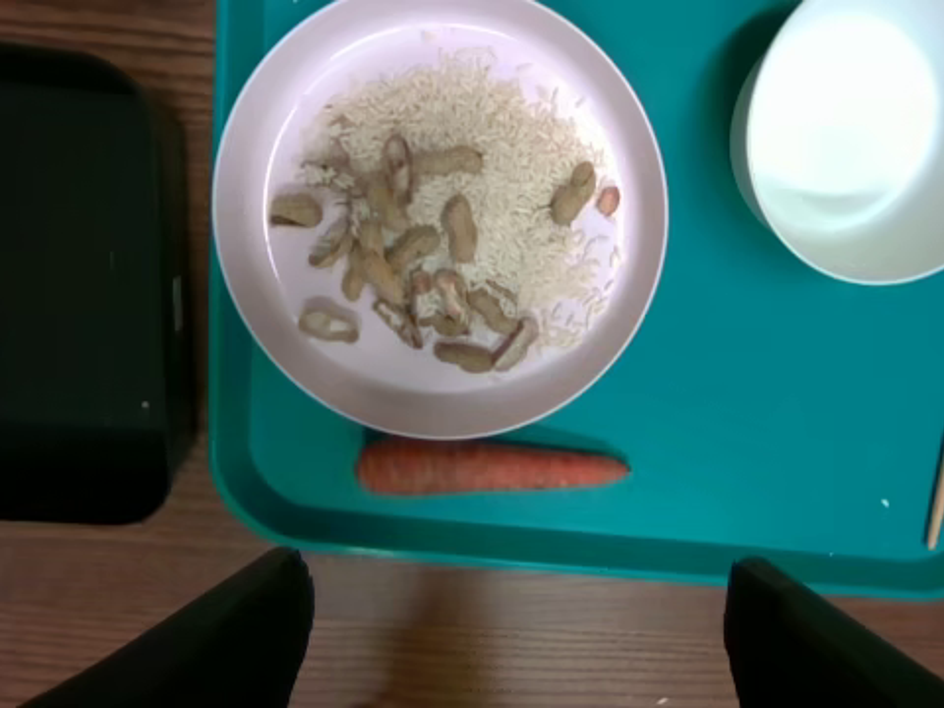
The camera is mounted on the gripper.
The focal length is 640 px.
[request] How should the jaws travel relative to themselves to get to the white bowl @ 893,111? Tell me briefly.
[reply] It's 6 inches right, 2 inches up and 9 inches forward.
[request] How much do the fingers need to go left or right to get in line with the orange carrot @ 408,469? Tell me briefly.
[reply] It's 2 inches left.
[request] How far is the orange carrot from where the picture was taken? Tell me briefly.
[reply] I'd say 11 inches.
